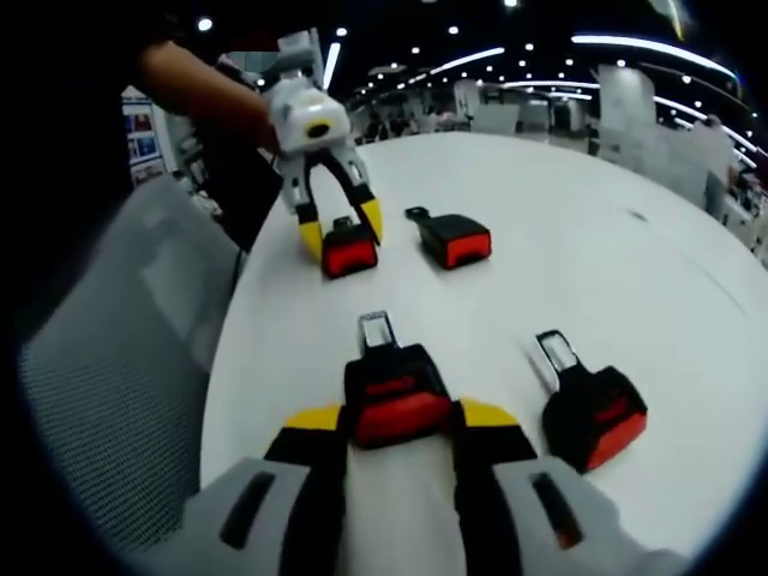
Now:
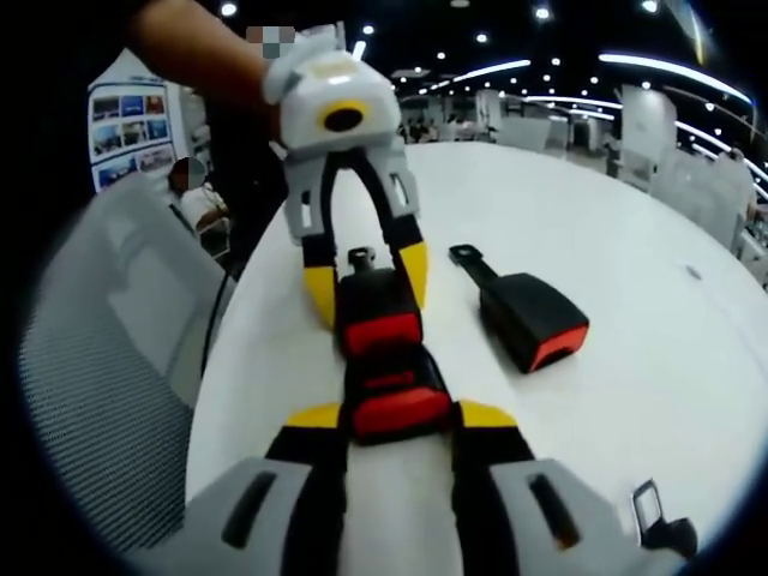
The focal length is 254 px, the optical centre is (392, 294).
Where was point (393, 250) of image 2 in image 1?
[356, 207]
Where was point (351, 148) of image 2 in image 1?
[320, 148]
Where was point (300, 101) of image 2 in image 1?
[292, 122]
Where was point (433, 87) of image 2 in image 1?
[411, 81]
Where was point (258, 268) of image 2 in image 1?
[264, 242]
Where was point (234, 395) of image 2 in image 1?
[252, 311]
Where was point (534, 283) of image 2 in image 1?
[458, 218]
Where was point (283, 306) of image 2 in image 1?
[286, 259]
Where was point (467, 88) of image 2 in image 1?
[444, 79]
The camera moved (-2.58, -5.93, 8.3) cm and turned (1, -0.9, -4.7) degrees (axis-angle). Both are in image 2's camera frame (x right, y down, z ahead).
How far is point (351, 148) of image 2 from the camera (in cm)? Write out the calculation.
Same point in image 1: (320, 148)
Lens distortion: too large to triangulate
Estimated depth ≈ 15.0 cm
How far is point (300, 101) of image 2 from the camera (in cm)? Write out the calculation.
Same point in image 1: (292, 122)
Lens distortion: too large to triangulate
Estimated depth ≈ 9.4 cm
